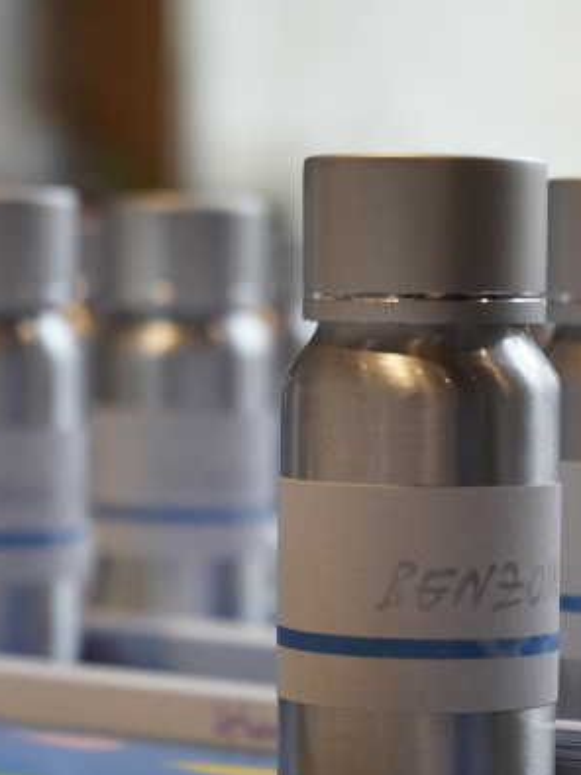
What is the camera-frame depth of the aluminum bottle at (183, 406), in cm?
63.0
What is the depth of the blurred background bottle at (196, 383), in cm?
63.0
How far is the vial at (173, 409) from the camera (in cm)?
63.0
